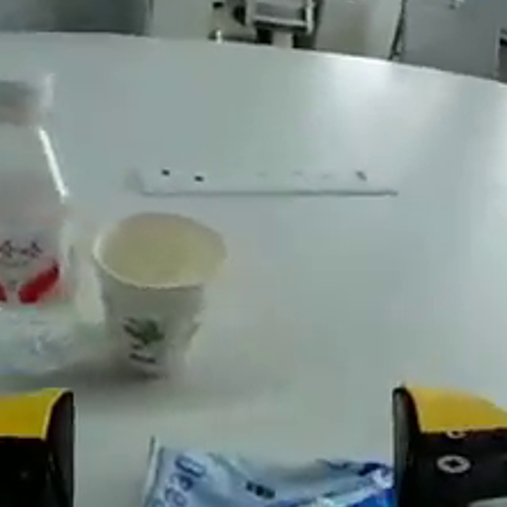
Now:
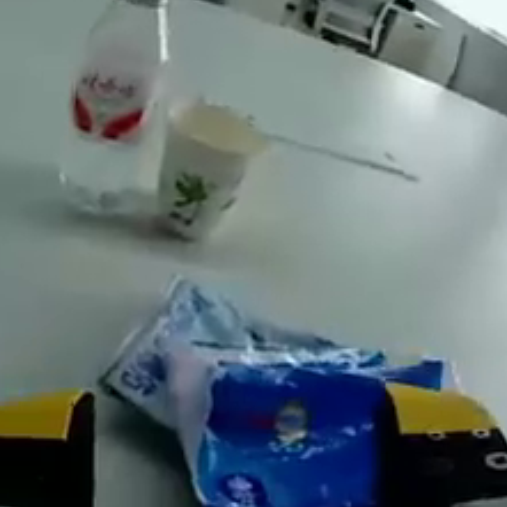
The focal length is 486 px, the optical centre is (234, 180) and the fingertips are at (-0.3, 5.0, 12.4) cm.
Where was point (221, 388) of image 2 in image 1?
out of view
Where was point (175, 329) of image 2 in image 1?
out of view
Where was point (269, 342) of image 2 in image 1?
[278, 495]
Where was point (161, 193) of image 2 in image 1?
[113, 334]
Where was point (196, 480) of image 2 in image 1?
out of view
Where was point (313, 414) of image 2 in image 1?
out of view
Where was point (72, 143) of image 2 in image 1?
out of view
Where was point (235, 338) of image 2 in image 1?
out of view
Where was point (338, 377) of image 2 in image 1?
out of view
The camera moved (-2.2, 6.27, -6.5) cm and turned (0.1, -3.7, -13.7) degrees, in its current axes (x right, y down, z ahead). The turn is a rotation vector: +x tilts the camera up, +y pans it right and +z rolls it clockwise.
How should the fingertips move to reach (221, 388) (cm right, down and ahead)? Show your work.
In image 1: out of view, so can't triangulate
Depth by eye ≈ 17.2 cm
Right of the camera ≈ -0.5 cm
Down from the camera ≈ 7.9 cm
Offset = (right, down, depth) − fingertips = (-0.5, 7.9, 17.2) − (-0.3, 5.0, 12.4) = (-0.2, 2.9, 4.8) cm
Would closing now pinch that exact spot? no
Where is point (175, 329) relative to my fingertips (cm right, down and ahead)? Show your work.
In image 1: out of view, so can't triangulate
Depth by eye ≈ 23.8 cm
Right of the camera ≈ -3.0 cm
Down from the camera ≈ 7.6 cm
Offset = (right, down, depth) − fingertips = (-3.0, 7.6, 23.8) − (-0.3, 5.0, 12.4) = (-2.7, 2.6, 11.4) cm
Would closing now pinch that exact spot? no
